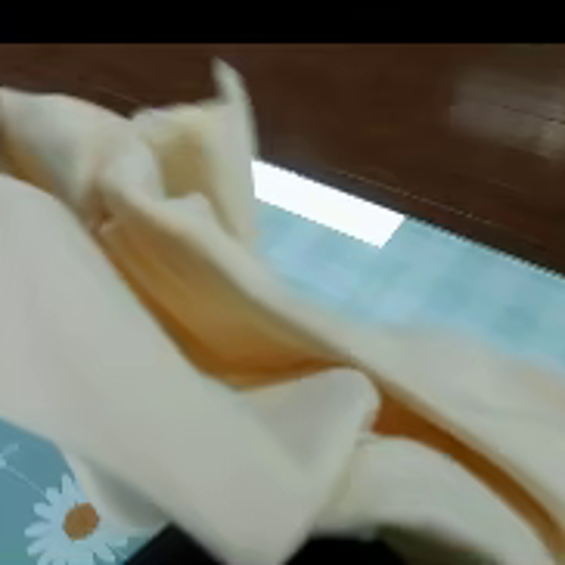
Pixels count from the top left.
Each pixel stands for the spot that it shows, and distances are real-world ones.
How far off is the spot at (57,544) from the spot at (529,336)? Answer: 53.1 cm.
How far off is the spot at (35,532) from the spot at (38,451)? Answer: 9.3 cm.
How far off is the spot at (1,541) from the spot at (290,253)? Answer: 45.8 cm.
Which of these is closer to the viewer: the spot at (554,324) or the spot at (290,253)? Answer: The spot at (554,324).
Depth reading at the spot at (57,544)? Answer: 70.7 cm.
